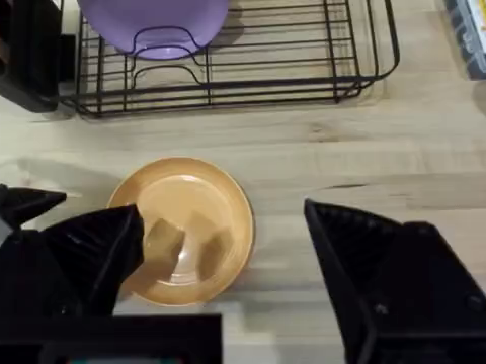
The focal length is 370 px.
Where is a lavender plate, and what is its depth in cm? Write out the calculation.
Position in the image: (153, 20)
Opposite edges: (94, 30), (219, 30)
Size in pixels = 219 − 94 = 125 px
Real size ≈ 15.5 cm
Depth = focal length × real size / size in pixels = 370 × 15.5 / 125 = 45.9 cm
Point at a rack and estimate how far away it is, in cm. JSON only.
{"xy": [222, 61], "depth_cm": 50.4}
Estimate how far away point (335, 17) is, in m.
0.511
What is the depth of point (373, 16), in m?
0.510
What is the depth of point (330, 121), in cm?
47.7
